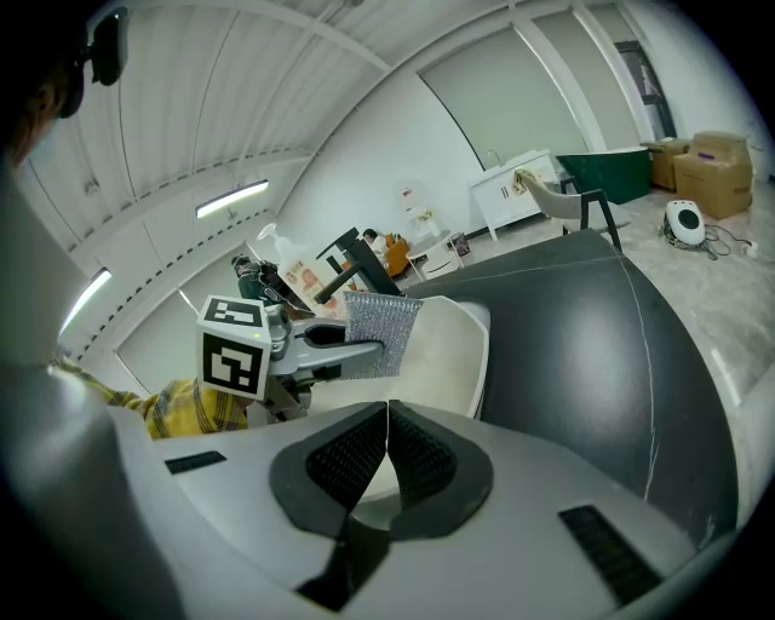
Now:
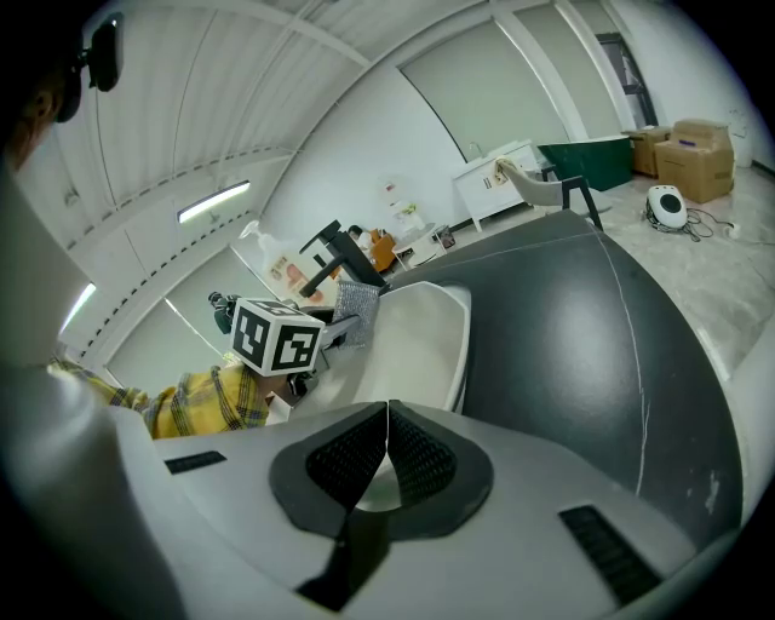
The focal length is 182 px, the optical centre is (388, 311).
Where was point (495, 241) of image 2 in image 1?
[515, 258]
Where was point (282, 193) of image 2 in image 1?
[300, 193]
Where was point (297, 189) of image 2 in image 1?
[314, 190]
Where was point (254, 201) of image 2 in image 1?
[272, 200]
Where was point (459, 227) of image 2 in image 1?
[474, 235]
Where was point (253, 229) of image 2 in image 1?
[270, 232]
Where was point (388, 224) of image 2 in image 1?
[403, 229]
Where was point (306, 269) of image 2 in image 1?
[322, 275]
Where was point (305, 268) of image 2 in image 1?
[321, 274]
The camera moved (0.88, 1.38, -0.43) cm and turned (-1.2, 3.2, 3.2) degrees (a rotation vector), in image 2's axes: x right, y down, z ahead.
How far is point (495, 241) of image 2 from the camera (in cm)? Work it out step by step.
In image 1: (515, 258)
Lens distortion: too large to triangulate
Estimated depth ≈ 27.3 cm
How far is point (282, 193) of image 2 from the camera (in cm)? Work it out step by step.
In image 1: (300, 193)
Lens distortion: too large to triangulate
Estimated depth ≈ 301.0 cm
